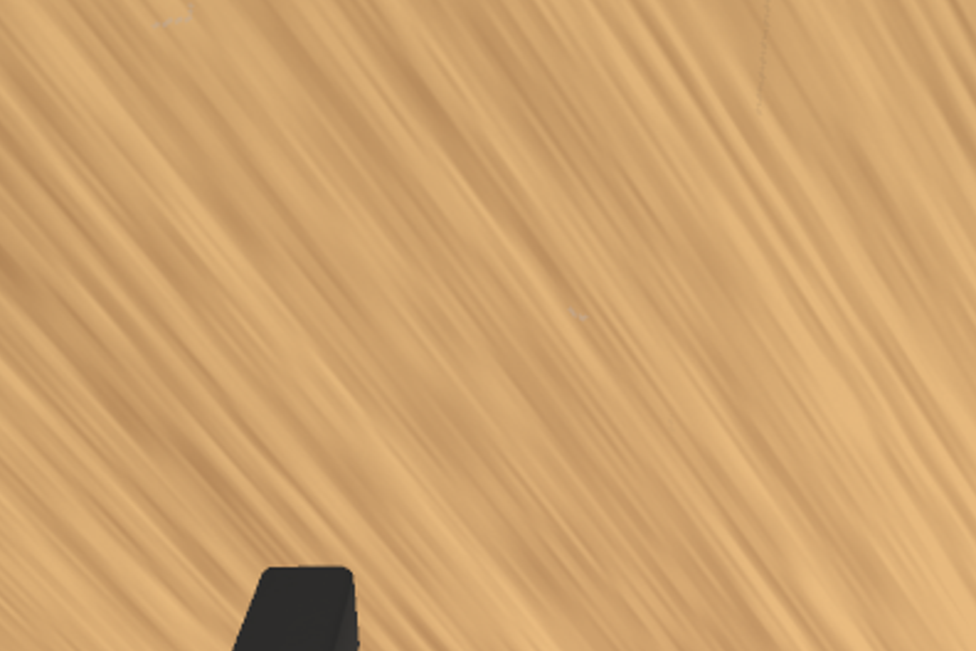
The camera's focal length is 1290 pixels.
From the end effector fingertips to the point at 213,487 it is 10.2 centimeters.
